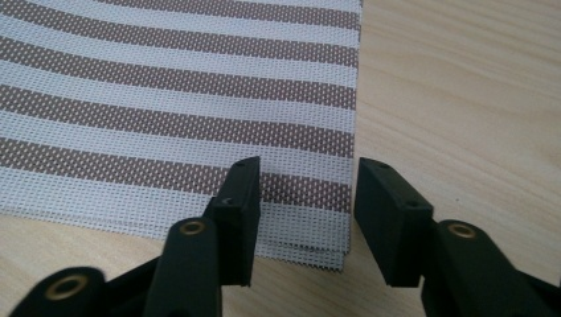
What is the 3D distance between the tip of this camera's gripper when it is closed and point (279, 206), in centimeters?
2.0

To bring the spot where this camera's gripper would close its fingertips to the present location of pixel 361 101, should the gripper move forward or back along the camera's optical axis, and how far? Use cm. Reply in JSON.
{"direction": "forward", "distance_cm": 1.9}

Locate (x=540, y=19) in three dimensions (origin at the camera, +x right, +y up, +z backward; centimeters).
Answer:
(13.5, 7.2, -14.9)

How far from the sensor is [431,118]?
12.9 centimetres

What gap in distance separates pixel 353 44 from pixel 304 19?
0.094 ft

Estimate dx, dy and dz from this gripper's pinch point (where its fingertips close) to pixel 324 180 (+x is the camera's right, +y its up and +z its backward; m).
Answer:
(0.007, -0.001, 0.012)

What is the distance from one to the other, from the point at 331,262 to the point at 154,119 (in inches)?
3.77

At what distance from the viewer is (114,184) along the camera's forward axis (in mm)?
117

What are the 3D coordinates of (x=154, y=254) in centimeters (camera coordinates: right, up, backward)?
(-4.8, -3.7, -10.9)

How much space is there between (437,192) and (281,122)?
0.07m

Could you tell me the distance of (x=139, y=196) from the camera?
116 millimetres

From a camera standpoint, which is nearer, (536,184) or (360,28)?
(536,184)

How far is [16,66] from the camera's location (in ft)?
0.45

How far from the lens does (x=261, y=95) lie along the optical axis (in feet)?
0.43

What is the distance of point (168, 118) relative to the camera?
127 millimetres

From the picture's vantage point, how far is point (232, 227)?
0.07m

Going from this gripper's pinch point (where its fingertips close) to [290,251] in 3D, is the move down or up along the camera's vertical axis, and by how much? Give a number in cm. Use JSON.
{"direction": "down", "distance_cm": 2.9}

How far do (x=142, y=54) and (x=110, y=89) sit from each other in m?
0.02

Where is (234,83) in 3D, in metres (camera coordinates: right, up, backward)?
(-0.021, 0.035, -0.133)

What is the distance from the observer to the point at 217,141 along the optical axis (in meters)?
0.12

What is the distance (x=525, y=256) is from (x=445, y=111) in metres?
0.07

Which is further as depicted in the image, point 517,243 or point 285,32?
point 285,32

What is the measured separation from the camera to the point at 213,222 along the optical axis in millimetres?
67

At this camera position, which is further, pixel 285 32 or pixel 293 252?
pixel 285 32

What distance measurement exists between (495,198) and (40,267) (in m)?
0.18
